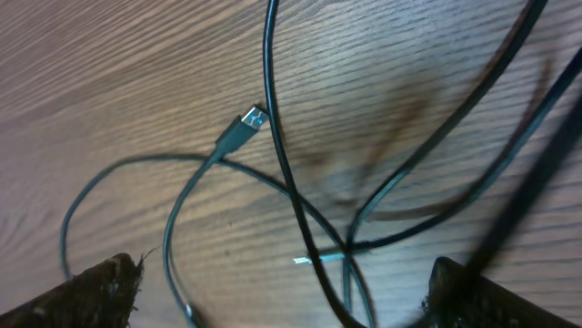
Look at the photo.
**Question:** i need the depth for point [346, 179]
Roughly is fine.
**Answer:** About 18 cm

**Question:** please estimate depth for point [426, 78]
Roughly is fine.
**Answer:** About 15 cm

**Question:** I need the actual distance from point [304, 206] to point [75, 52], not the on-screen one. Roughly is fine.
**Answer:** About 21 cm

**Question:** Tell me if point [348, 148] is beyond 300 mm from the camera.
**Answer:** Nope

